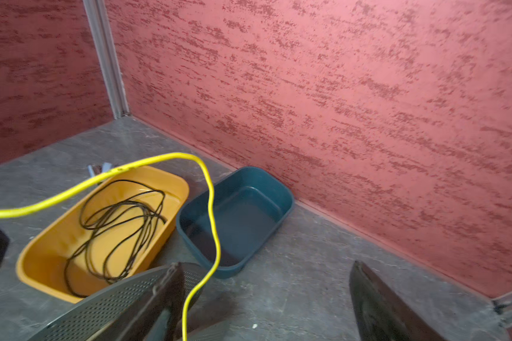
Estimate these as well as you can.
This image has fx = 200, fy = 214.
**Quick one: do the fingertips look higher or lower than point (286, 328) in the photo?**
Higher

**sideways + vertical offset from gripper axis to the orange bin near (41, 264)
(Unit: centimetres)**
Left 34 cm, down 19 cm

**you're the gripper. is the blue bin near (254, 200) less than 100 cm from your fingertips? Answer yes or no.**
Yes

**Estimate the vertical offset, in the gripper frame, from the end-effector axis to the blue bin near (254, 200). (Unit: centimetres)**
Down 24 cm

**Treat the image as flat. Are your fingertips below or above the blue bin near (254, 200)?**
Below

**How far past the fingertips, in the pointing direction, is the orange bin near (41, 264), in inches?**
6 in

